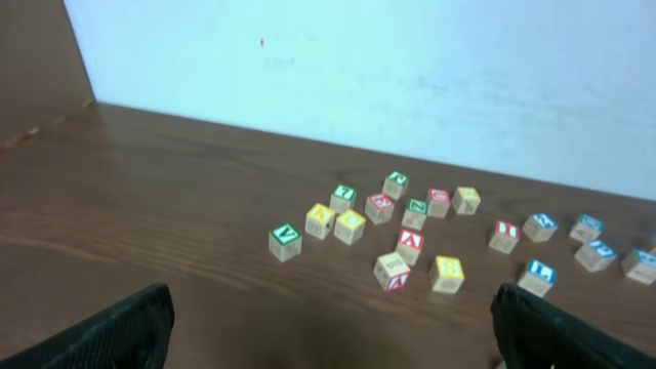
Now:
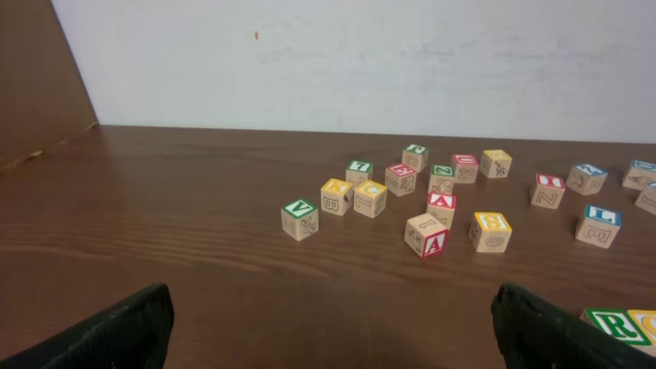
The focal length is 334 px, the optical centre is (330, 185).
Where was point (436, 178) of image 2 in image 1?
[410, 214]
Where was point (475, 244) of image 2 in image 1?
[432, 283]
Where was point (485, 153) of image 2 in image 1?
[458, 190]
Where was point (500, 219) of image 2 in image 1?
[456, 266]
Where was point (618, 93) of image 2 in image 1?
[586, 147]
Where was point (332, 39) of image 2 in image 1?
[335, 58]
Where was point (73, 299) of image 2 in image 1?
[79, 301]
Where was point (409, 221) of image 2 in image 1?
[379, 259]
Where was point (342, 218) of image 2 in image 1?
[323, 242]
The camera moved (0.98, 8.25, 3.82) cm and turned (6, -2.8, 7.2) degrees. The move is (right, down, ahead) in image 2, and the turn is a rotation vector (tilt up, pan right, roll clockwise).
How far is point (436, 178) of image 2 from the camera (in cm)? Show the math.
In image 1: (410, 214)
Lens distortion: small
Without the rotation = (410, 214) rotated by (-6, 2.8, -7.2) degrees = (434, 239)
Disparity in y = 239 - 178 = 61 px
Pixels from centre = 239 - 185 = 54 px
Depth = (focal length · move down - pixels from centre · move ahead) / disparity = (334 · 8.25 - 54 · 3.82) / 61 = (2755.5 - 206.28) / 61 = 2549.22 / 61 = 41.8 cm
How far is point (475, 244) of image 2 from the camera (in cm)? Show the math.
In image 1: (432, 283)
Lens distortion: small
Without the rotation = (432, 283) rotated by (-6, 2.8, -7.2) degrees = (469, 309)
Disparity in y = 309 - 244 = 65 px
Pixels from centre = 309 - 185 = 124 px
Depth = (focal length · move down - pixels from centre · move ahead) / disparity = (334 · 8.25 - 124 · 3.82) / 65 = (2755.5 - 473.68) / 65 = 2281.82 / 65 = 35.1 cm
